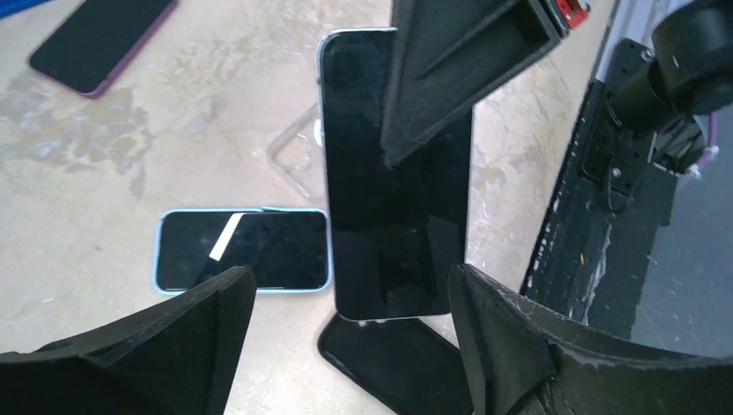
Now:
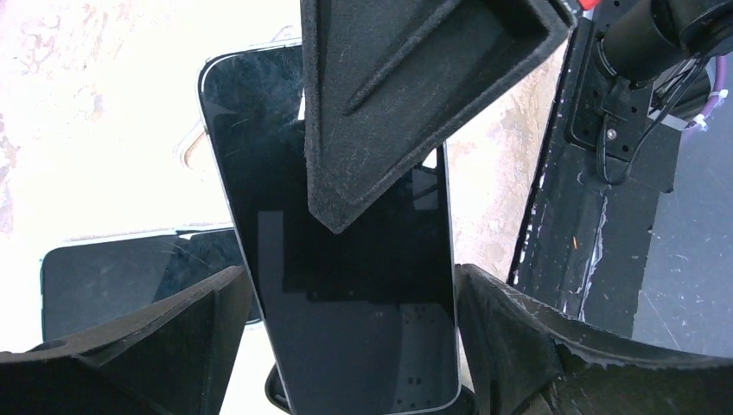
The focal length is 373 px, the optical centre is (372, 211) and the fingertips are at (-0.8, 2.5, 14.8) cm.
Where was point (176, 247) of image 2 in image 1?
[261, 222]
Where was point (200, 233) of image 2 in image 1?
[280, 212]
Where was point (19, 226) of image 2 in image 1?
[148, 193]
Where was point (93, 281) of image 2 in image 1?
[197, 240]
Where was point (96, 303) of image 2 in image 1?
[196, 257]
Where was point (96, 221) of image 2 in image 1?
[202, 196]
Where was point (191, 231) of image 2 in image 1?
[273, 210]
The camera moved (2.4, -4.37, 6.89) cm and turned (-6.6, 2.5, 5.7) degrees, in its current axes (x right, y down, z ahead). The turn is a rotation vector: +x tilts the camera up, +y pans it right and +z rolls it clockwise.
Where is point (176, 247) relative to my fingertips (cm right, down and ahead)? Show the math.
In image 1: (261, 222)
Lens distortion: small
Corrected for the turn = (261, 222) rotated by (6.6, -2.5, -5.7) degrees = (242, 191)
Disparity in x = 242 − 176 = 66 px
Pixels from centre = 242 − 372 = -130 px
Depth = (focal length × move right − pixels from centre × move ahead) ÷ disparity = (373 × 2.4 − (-130) × 6.89) ÷ 66 = (895.2 − (-895.7)) ÷ 66 = 1790.9 ÷ 66 = 27.1 cm
Right of the camera = (x − centre x) × depth ÷ focal length = (176 − 372) × 27.1 ÷ 373 = -14.2 cm
Down from the camera = (y − centre y) × depth ÷ focal length = (247 − 211) × 27.1 ÷ 373 = 2.6 cm
Offset = (right, down, depth) − fingertips = (-14.2, 2.6, 27.1) − (-0.8, 2.5, 14.8) = (-13.4, 0.1, 12.3) cm
Is that point where the fingertips would close? no
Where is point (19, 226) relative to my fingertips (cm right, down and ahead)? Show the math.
In image 1: (148, 193)
Lens distortion: small
Corrected for the turn = (148, 193) rotated by (6.6, -2.5, -5.7) degrees = (120, 173)
Disparity in x = 120 − 19 = 101 px
Pixels from centre = 120 − 372 = -252 px
Depth = (focal length × move right − pixels from centre × move ahead) ÷ disparity = (373 × 2.4 − (-252) × 6.89) ÷ 101 = (895.2 − (-1736.28)) ÷ 101 = 2631.48 ÷ 101 = 26.1 cm
Right of the camera ≈ -25.0 cm
Down from the camera ≈ 1.1 cm
Offset = (right, down, depth) − fingertips = (-25.0, 1.1, 26.1) − (-0.8, 2.5, 14.8) = (-24.2, -1.4, 11.3) cm
Is that point where the fingertips would close? no
